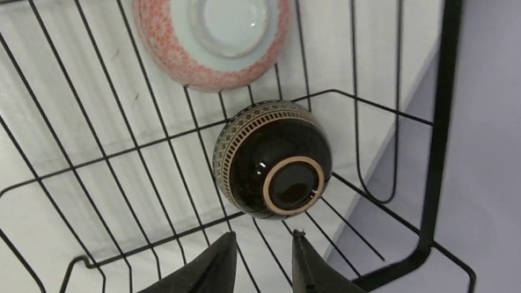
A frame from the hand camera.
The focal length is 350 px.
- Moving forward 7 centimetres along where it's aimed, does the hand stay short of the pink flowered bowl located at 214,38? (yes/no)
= yes
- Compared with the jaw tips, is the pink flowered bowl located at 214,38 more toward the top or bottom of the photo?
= top
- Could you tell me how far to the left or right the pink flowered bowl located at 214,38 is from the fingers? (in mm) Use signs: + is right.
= -34
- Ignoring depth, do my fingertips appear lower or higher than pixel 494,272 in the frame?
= higher
